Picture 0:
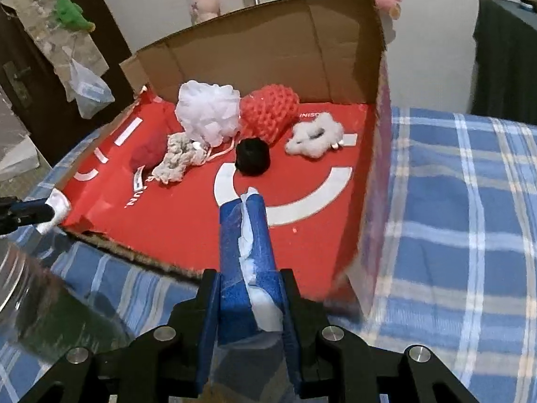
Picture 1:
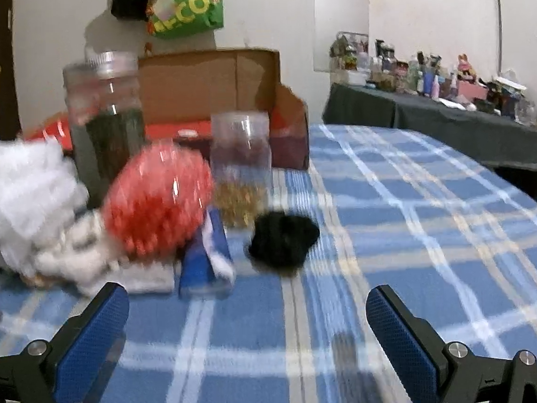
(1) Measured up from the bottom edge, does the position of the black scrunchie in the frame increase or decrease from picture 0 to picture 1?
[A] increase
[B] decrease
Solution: [B] decrease
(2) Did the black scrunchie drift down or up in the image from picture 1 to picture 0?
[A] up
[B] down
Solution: [A] up
